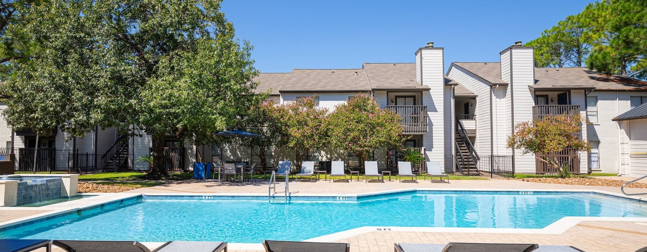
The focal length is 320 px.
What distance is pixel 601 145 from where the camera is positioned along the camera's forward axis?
851 inches

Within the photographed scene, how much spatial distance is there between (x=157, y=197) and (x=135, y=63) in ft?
22.4

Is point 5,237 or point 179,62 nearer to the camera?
point 5,237

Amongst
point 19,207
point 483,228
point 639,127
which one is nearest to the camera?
point 483,228

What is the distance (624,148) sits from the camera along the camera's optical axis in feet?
62.1

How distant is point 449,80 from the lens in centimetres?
2345

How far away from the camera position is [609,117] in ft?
71.3

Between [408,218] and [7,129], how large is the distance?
29.8 meters

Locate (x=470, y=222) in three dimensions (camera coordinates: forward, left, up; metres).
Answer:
(8.43, -3.81, -2.51)

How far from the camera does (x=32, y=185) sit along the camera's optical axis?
9.77 metres

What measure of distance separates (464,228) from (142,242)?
6.45m

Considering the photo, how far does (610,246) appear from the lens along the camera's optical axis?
5.52 m

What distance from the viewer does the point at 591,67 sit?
23835 mm

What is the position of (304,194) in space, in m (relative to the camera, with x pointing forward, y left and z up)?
(11.55, 0.69, -2.43)

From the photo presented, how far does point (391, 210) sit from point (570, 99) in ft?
61.2

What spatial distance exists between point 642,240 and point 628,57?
2348 cm

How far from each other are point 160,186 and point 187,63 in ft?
17.4

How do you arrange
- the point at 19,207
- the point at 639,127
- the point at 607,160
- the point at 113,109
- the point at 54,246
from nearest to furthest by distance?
the point at 54,246
the point at 19,207
the point at 113,109
the point at 639,127
the point at 607,160

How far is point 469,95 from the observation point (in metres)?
23.4

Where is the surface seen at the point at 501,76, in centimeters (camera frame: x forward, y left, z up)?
(2266, -1241, 342)

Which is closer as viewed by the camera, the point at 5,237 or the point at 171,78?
the point at 5,237

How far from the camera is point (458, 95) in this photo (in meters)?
23.3

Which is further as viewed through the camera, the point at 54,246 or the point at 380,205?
the point at 380,205
